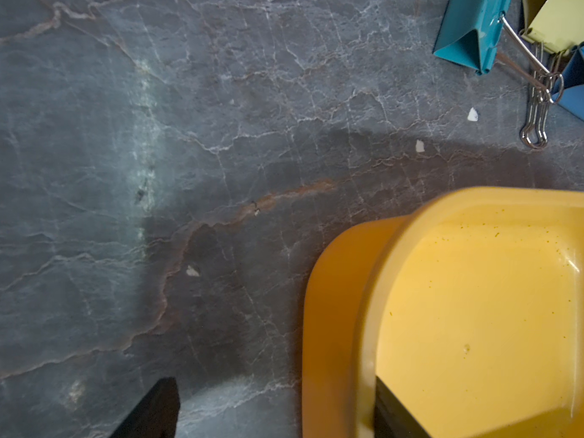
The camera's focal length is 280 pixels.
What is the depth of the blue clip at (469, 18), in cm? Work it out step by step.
True size ≈ 3.5 cm
Edge pixels: (445, 11), (501, 28)
Size in the image = sqrt((501 - 445)^2 + (28 - 11)^2) = 59 px
Distance = focal length * true size / size in the image = 280 * 3.5 / 59 = 16.6 cm
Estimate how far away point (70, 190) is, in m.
0.113
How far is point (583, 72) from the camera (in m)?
0.191
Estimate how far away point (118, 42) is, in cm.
11.9
